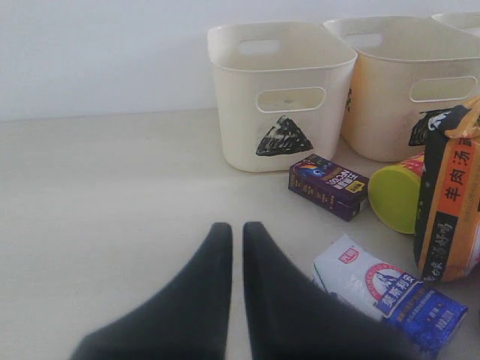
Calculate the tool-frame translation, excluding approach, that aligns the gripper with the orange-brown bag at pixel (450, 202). right: 6.0 inches / down: 1.9 inches
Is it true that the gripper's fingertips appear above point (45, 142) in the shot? no
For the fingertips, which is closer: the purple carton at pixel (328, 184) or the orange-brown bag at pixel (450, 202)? the orange-brown bag
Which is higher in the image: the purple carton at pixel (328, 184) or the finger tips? the purple carton at pixel (328, 184)
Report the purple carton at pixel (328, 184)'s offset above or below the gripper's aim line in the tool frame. down: 3.6 inches
